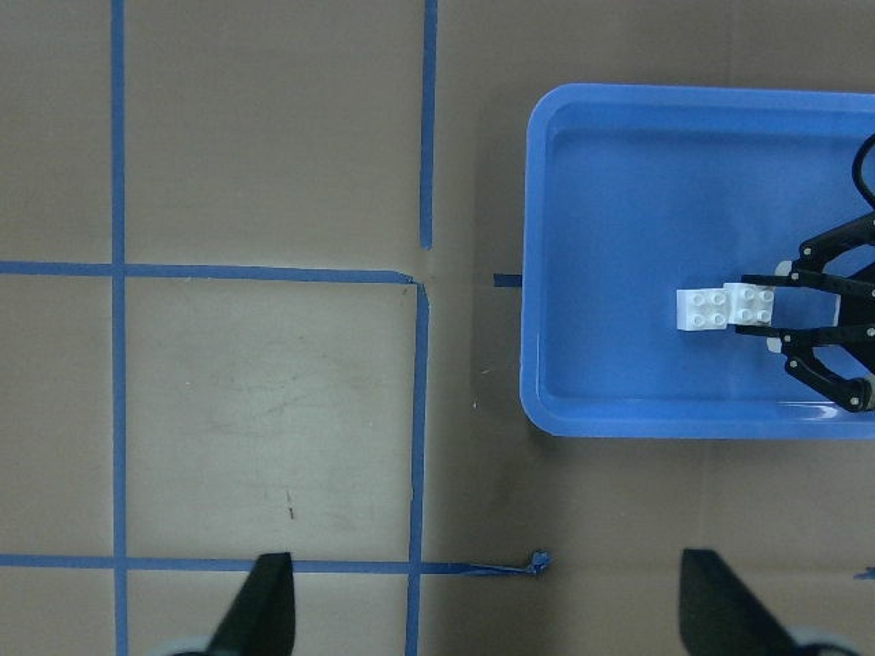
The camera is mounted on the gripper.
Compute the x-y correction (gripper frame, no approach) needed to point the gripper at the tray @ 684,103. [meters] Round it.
Go 0.17 m right and 0.19 m up.
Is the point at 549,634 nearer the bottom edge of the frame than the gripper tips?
Yes.
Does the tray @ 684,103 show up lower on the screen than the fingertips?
No.
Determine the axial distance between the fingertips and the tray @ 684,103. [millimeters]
Estimated 336 mm.
